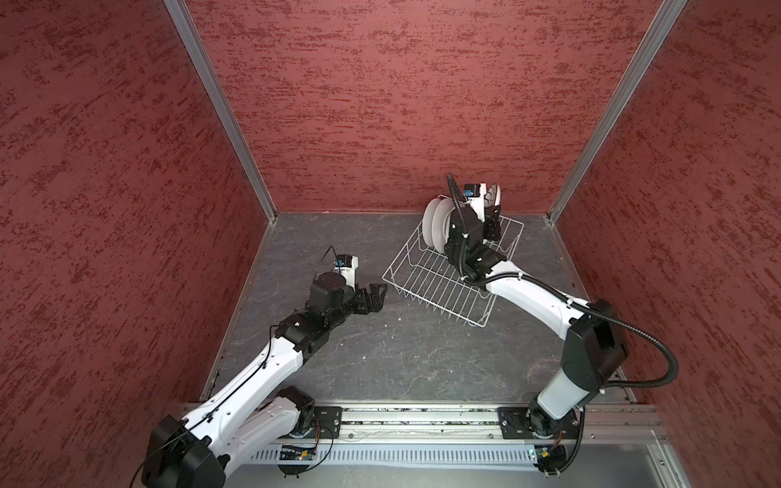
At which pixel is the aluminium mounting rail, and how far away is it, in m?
(605, 422), 0.774 m
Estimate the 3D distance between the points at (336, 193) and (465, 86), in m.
0.619
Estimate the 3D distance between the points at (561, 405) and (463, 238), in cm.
39.7
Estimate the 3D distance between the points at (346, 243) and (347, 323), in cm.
33.6
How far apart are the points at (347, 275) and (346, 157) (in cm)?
53.0
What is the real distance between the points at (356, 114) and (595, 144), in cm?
82.7
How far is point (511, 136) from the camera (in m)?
1.008
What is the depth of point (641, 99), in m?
0.846
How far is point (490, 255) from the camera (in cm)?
63.2
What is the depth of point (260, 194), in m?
1.194
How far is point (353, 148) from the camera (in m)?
1.032
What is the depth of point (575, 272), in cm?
113.2
